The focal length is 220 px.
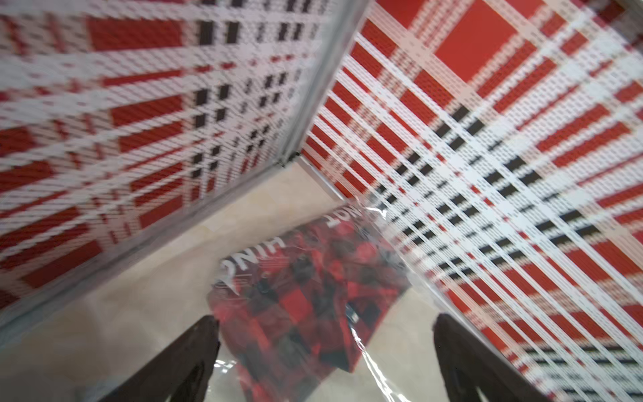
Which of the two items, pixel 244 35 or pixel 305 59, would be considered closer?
pixel 244 35

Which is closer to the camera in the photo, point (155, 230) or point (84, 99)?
point (84, 99)

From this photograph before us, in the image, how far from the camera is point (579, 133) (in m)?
0.296

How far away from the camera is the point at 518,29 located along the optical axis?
282 millimetres

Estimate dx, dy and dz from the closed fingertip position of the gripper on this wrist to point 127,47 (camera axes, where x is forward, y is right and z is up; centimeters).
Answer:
(7.2, -14.7, 15.6)

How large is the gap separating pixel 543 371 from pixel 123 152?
848 mm

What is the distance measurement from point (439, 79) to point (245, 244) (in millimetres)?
392

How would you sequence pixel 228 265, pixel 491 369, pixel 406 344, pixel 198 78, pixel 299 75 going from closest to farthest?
pixel 491 369 → pixel 198 78 → pixel 228 265 → pixel 299 75 → pixel 406 344

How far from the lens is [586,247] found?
35.2cm

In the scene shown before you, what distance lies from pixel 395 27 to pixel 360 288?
41.0 cm

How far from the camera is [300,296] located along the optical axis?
14.34 inches

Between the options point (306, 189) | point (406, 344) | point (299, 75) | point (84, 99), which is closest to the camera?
point (84, 99)

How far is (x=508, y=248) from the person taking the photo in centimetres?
41.8

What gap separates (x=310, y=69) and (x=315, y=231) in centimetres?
27.3

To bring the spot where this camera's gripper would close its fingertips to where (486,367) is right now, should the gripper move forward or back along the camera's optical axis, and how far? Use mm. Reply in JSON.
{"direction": "back", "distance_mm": 29}

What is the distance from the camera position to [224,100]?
11.09 inches

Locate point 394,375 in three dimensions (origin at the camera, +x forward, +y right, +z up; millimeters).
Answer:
(368, 115, -271)

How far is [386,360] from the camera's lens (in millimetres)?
376

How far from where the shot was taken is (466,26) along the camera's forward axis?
0.301 m

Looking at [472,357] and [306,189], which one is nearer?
[472,357]

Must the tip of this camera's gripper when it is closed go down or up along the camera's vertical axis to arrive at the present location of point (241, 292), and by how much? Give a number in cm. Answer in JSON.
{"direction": "down", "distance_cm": 7.8}

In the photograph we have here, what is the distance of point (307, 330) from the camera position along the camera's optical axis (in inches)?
13.49

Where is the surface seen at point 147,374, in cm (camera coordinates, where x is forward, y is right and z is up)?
(6.3, -5.0, -4.7)

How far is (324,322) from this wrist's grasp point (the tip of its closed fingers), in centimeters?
29.6

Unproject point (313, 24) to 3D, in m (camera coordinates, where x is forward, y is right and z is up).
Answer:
(0.306, -0.014, 0.222)

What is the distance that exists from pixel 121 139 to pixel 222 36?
135 mm

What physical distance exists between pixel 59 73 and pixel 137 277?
0.744ft
